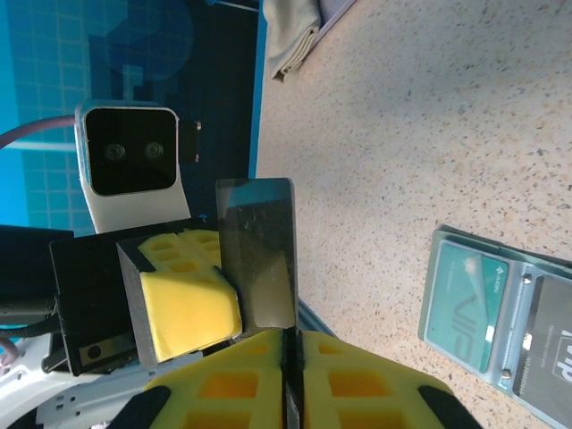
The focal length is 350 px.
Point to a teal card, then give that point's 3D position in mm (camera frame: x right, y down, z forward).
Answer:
(465,299), at (137, 63, 267)

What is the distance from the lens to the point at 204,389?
2.57 inches

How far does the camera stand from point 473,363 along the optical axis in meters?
0.262

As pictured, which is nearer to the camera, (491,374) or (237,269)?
(237,269)

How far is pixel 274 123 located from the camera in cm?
61.5

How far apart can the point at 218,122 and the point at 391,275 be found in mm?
513

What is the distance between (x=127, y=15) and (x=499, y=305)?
70.3 centimetres

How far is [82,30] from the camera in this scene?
590 millimetres

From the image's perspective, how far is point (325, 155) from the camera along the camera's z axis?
0.464 metres

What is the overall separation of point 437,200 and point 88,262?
0.876 feet

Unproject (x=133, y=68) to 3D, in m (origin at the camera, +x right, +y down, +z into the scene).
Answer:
(-0.282, -0.274, 0.636)

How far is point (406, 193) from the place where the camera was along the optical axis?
0.337 metres

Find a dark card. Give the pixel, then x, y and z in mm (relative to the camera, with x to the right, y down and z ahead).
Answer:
[545,332], at (162, 71, 217)

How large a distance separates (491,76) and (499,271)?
14.3cm

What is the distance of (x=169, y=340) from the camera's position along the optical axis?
0.124 m

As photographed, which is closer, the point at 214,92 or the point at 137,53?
the point at 137,53

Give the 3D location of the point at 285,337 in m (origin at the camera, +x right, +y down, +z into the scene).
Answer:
(0.000, 0.029, 0.085)

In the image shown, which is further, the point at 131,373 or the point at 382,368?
the point at 131,373

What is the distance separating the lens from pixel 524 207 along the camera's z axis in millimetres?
238
